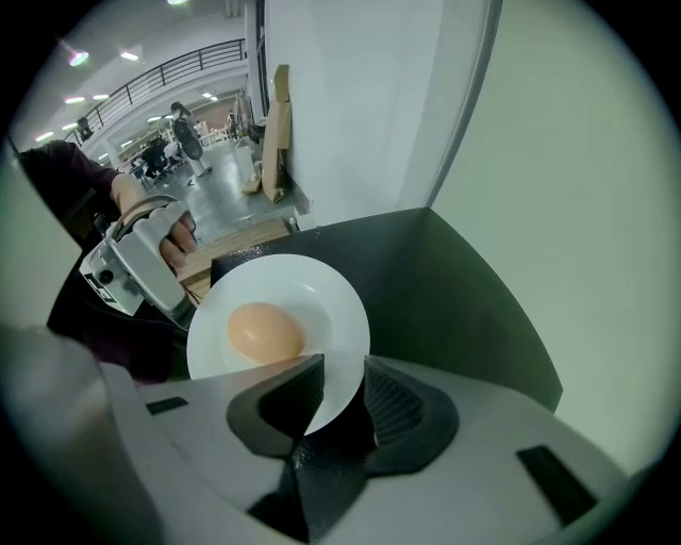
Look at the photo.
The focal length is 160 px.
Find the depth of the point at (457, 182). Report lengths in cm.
The depth is 42.5 cm.
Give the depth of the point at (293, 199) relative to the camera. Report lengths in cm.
Maybe 149.8 cm.
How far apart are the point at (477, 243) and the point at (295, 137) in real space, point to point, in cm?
Looks like 147.7 cm.
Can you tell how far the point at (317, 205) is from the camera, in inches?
Depth: 46.4 in.
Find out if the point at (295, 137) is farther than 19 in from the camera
Yes.
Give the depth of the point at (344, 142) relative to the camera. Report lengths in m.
About 0.601 m from the camera.
